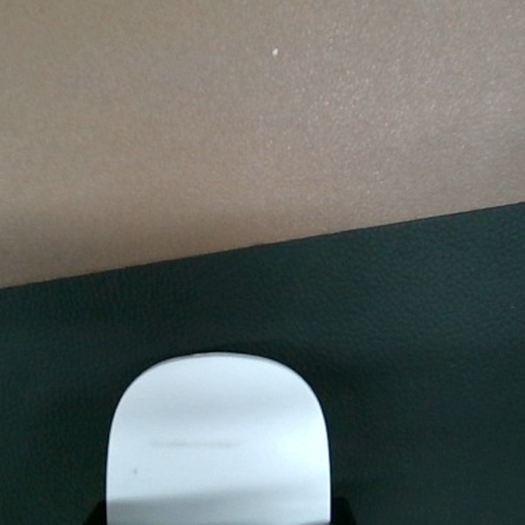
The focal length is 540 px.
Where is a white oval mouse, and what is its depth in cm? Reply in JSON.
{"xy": [217, 466], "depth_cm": 14.4}
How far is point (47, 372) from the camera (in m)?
0.152
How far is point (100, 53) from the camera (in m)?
0.131
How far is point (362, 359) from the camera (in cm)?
15.4
